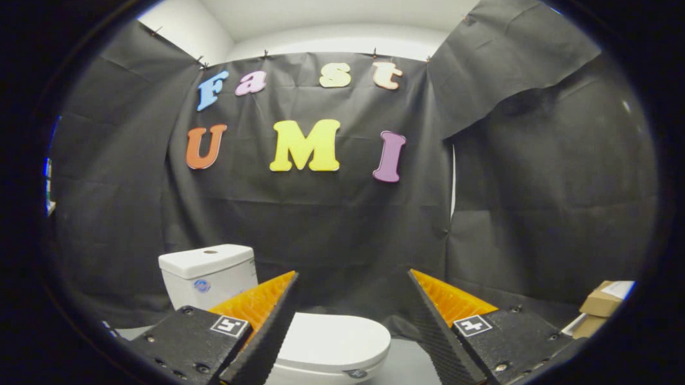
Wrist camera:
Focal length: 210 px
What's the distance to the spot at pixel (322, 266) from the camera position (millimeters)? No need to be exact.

1088 millimetres.

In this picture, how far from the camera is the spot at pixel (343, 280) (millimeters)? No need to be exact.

1082 millimetres.

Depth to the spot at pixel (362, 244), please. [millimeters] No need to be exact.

1093 millimetres.

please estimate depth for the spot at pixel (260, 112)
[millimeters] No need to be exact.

1112 millimetres.

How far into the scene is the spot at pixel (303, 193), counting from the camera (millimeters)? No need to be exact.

1090 millimetres.

